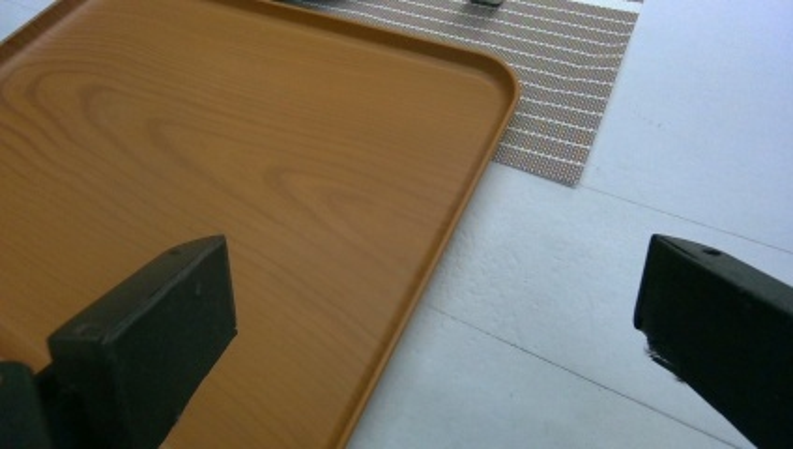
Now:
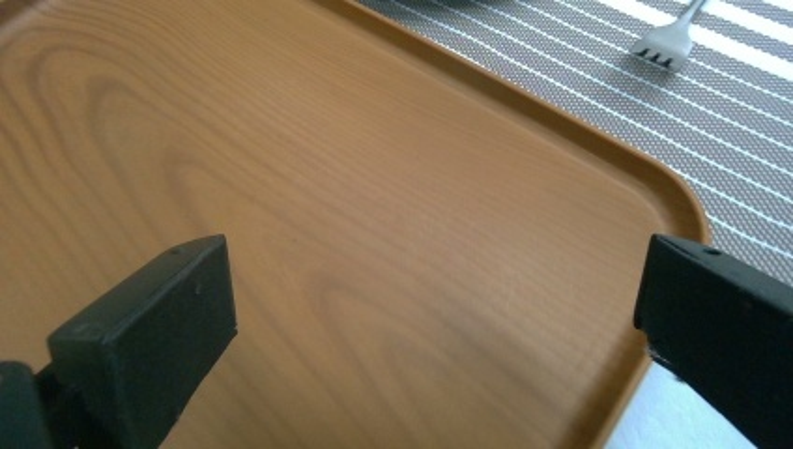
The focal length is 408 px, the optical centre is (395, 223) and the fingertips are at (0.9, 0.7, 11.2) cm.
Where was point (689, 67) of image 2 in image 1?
[506, 4]
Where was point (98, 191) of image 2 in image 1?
[100, 154]
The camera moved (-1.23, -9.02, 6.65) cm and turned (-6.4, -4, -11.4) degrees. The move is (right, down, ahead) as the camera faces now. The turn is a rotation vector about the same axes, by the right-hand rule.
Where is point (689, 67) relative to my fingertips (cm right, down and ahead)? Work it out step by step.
Match in image 1: (506, 4)
Lens distortion: small
With the camera's turn undone = (506, 4) rotated by (6.4, 4, 11.4) degrees = (596, -33)
Disparity in y = -33 - 67 = -100 px
Pixels from centre = -33 - 223 = -256 px
Depth = (focal length * move down - pixels from centre * move ahead) / disparity = (408 * (-9.02) - (-256) * 6.65) / (-100) = (-3680.16 - (-1702.4)) / (-100) = -1977.76 / (-100) = 19.8 cm
Right of the camera ≈ 14.4 cm
Down from the camera ≈ -7.7 cm
Offset = (right, down, depth) - fingertips = (14.4, -7.7, 19.8) - (0.9, 0.7, 11.2) = (13.5, -8.4, 8.6) cm
Is that point where the fingertips would close? no
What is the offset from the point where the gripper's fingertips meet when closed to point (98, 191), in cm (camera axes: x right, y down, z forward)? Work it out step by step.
Match in image 1: (100, 154)
Lens distortion: small
With the camera's turn undone = (100, 154) rotated by (6.4, 4, 11.4) degrees = (156, 56)
Disparity in y = 56 - 191 = -135 px
Pixels from centre = 56 - 223 = -167 px
Depth = (focal length * move down - pixels from centre * move ahead) / disparity = (408 * (-9.02) - (-167) * 6.65) / (-135) = (-3680.16 - (-1110.55)) / (-135) = -2569.61 / (-135) = 19.0 cm
Right of the camera ≈ -14.0 cm
Down from the camera ≈ -1.5 cm
Offset = (right, down, depth) - fingertips = (-14.0, -1.5, 19.0) - (0.9, 0.7, 11.2) = (-14.9, -2.2, 7.8) cm
Is that point where the fingertips would close? no
